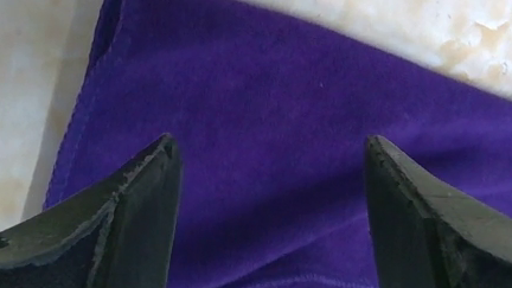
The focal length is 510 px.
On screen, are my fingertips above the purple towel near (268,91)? no
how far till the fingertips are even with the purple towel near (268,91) 0.048 m
